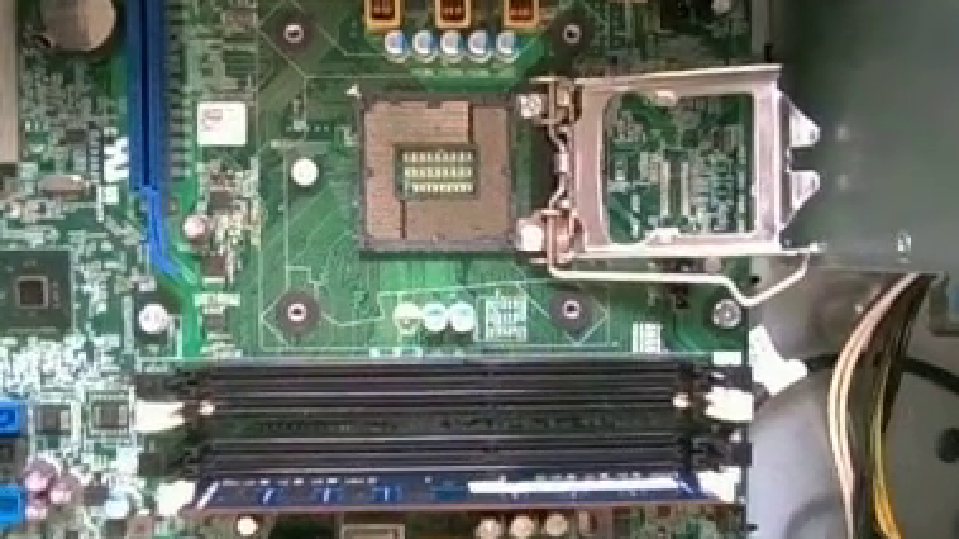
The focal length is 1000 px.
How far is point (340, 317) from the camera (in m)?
0.274
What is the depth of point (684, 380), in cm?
27.1
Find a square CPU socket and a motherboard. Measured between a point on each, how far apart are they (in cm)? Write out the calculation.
Square CPU socket: at (439, 183), depth: about 27.2 cm
Motherboard: at (249, 13), depth: about 26.8 cm
Offset across the image: about 6.8 cm
Depth offset = 27.2 - 26.8 = 0.4 cm
Straight-line distance = sqrt(offset across the image^2 + depth offset^2) = sqrt(6.8^2 + 0.4^2) = 6.8 cm
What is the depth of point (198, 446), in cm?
26.5
